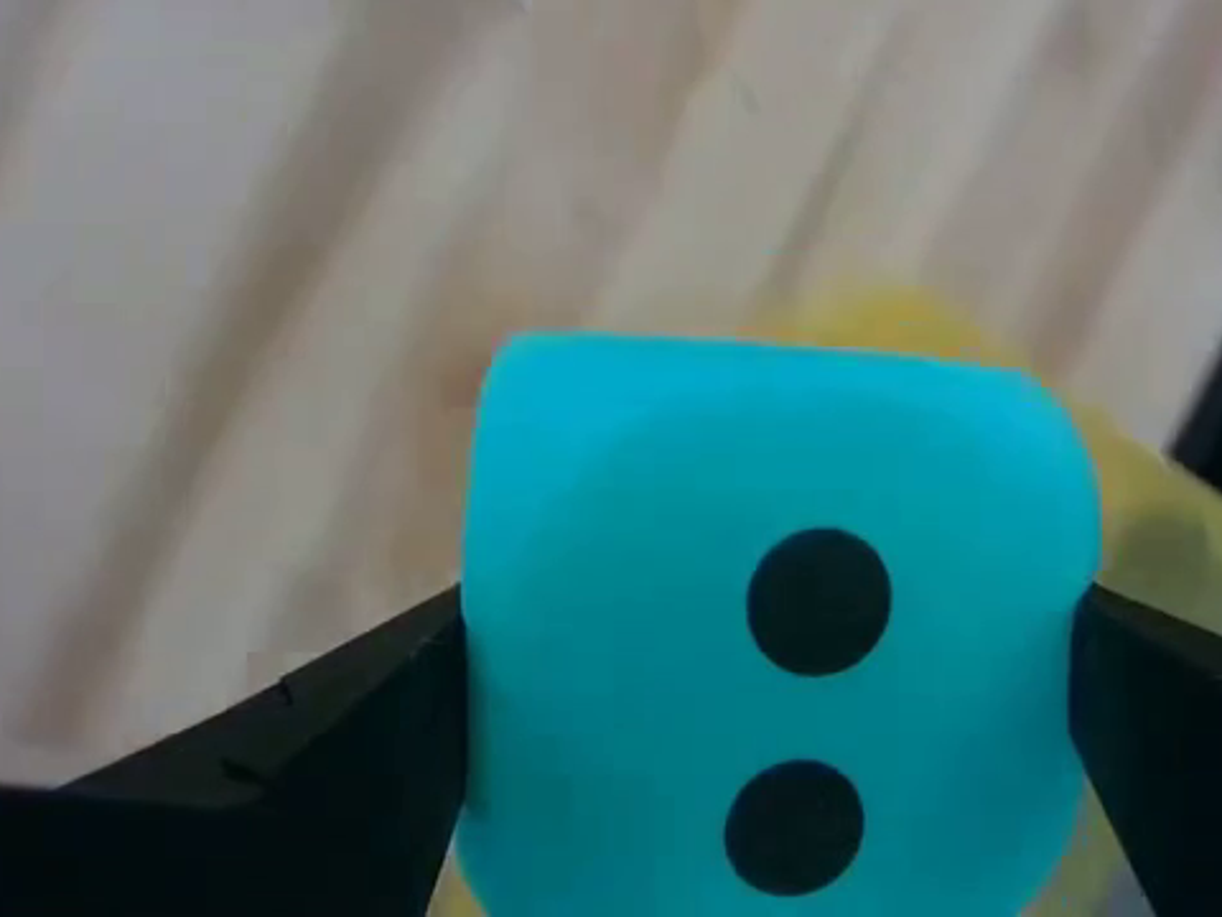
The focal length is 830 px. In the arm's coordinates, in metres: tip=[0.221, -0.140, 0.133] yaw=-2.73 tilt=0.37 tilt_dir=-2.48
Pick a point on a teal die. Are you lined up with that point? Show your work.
Teal die: pixel (772, 635)
Going straight down, the gripper lands at: (778, 609)
Gap right in the image ≈ -0.007 m
Gap up in the image ≈ 0.005 m (measured parallel to the ground, though from here the point appears below the landing spot)
Image right, in the arm's axes = (cos(yaw), sin(yaw)) = (cos(-2.73), sin(-2.73)) = (-0.916, -0.400)
Image up, in the arm's axes = (-sin(yaw), cos(yaw)) = (0.400, -0.916)
Move = gap right * image right + gap up * image up = -0.007 * (-0.916, -0.400) + 0.005 * (0.400, -0.916) = (0.008, -0.002) m
Goal = tip + move = (0.221, -0.140) + (0.008, -0.002) = (0.229, -0.142) m
Distance to move = sqrt(0.008^2 + (-0.002)^2) = 0.008 m
Lined up (within 0.02 m)? 0.008 < 0.02, so yes
